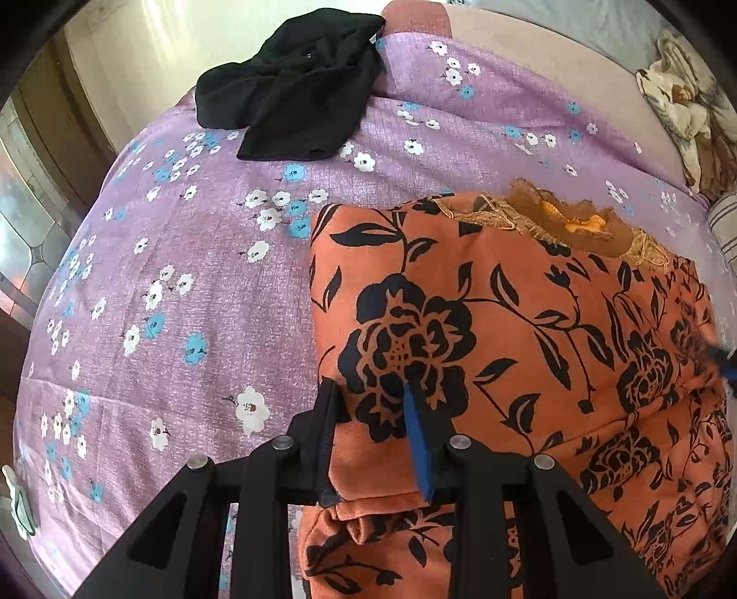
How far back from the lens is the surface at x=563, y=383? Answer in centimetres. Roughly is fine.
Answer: 13 cm
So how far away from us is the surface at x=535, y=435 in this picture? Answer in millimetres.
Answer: 117 mm
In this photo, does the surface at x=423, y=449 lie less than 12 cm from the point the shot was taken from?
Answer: yes
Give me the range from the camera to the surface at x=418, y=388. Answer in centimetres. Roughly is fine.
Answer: 12 cm
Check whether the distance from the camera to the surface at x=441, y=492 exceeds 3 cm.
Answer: yes
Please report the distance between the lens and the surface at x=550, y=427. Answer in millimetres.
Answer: 118 mm
